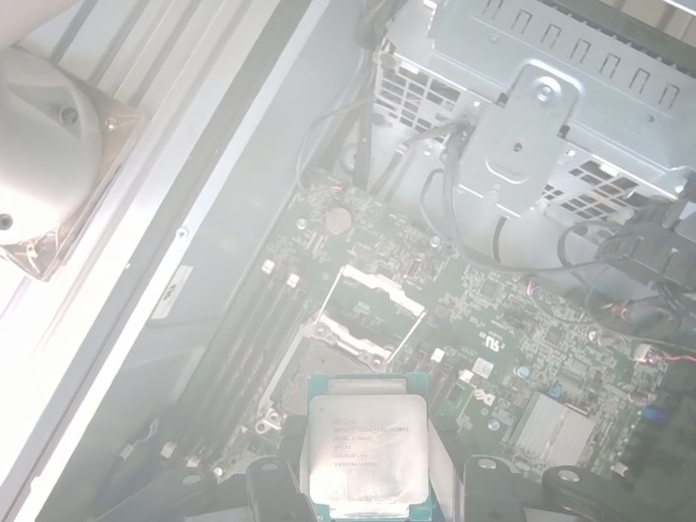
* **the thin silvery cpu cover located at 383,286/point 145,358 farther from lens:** thin silvery cpu cover located at 383,286
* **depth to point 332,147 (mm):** 345
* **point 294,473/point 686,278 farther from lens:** point 686,278
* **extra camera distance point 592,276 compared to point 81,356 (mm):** 140
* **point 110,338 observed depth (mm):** 174
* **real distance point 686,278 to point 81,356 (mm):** 312
